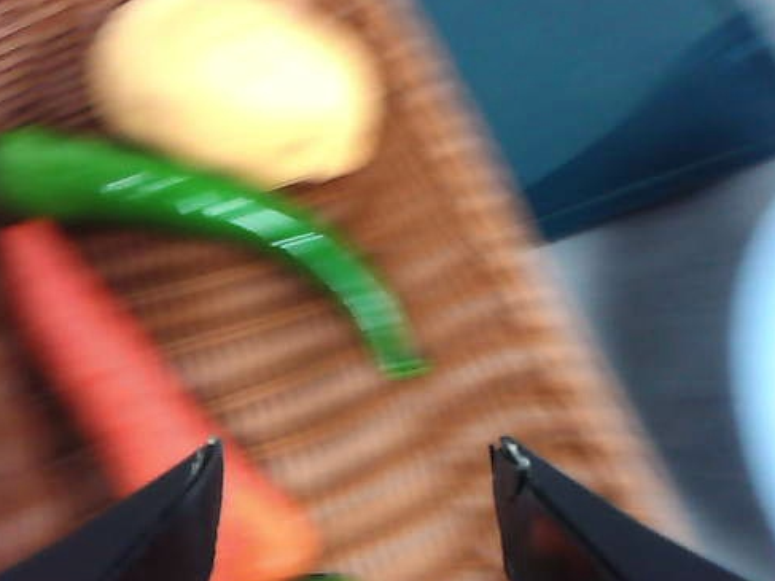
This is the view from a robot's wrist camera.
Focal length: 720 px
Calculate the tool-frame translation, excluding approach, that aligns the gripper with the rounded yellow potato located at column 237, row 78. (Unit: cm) Left by 3.9 cm, then up by 6.2 cm
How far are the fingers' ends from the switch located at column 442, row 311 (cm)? There isn't a switch in this view.
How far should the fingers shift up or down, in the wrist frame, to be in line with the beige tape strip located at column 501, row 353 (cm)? This image doesn't seem to have a beige tape strip in it.
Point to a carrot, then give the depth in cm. column 118, row 381, 22.2 cm
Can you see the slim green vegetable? Yes
